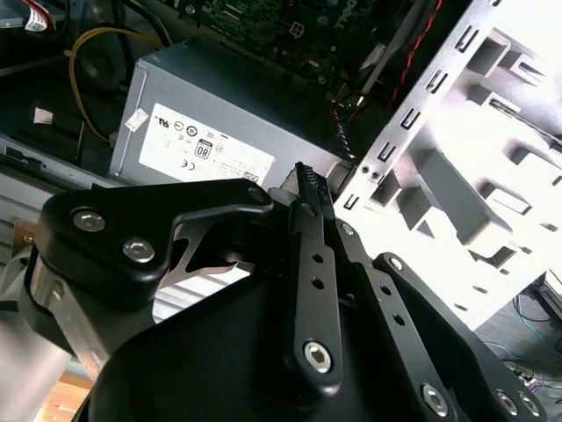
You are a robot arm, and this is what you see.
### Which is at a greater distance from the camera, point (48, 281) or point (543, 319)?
point (543, 319)

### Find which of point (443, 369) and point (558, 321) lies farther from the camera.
point (558, 321)

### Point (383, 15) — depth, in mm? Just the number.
217

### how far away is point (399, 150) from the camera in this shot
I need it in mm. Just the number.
196

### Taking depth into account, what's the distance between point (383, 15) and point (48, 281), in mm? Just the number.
228

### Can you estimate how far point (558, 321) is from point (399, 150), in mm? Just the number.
1195

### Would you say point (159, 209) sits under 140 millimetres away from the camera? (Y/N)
Y

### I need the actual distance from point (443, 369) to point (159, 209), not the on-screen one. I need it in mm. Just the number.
85

